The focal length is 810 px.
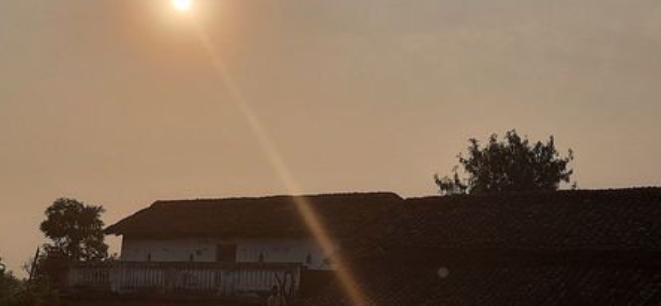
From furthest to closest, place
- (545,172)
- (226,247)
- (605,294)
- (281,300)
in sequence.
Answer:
(545,172), (226,247), (281,300), (605,294)

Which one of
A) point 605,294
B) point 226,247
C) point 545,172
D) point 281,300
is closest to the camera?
point 605,294

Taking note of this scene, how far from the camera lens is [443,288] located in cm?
2627

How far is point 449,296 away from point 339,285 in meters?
4.21

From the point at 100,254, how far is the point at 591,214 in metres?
43.8

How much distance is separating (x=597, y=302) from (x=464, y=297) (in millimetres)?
4039

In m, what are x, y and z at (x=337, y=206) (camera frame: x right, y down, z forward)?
(0.32, 2.34, 35.23)

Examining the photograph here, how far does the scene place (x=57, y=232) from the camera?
61291 mm

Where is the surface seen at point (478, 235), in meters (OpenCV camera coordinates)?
(5.24, 2.91, 28.85)

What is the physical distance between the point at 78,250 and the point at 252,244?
32269 mm

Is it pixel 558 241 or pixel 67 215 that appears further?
pixel 67 215

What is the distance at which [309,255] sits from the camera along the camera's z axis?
32.6m

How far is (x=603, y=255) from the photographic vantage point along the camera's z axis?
83.8ft

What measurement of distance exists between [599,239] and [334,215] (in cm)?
1156

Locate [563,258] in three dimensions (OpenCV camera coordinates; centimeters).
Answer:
(749, 341, 2624)

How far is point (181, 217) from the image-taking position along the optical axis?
3720 cm

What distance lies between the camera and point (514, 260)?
26.9 metres

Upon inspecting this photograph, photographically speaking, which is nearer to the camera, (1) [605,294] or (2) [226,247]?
(1) [605,294]

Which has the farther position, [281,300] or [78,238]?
[78,238]

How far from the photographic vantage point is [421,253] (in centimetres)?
2878

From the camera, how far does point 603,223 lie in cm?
2777

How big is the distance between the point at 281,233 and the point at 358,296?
23.8 feet

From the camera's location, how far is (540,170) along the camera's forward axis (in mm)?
56496
